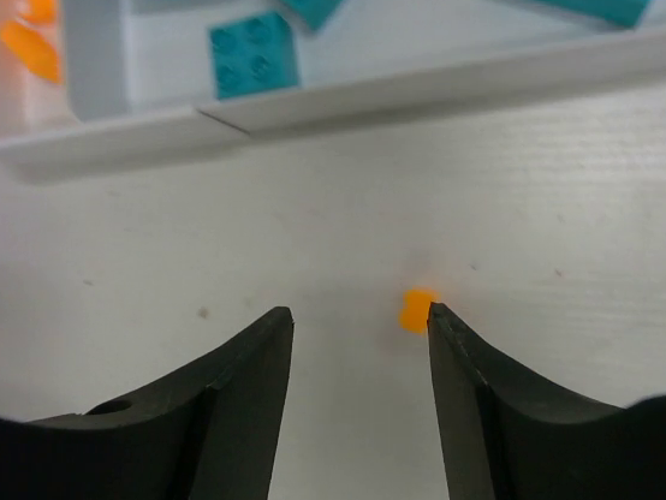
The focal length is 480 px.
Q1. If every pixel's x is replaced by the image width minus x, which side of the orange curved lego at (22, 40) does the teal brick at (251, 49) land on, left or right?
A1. left

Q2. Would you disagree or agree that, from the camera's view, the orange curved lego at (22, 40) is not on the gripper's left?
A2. disagree

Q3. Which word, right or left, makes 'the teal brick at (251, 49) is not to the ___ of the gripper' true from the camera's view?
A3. right

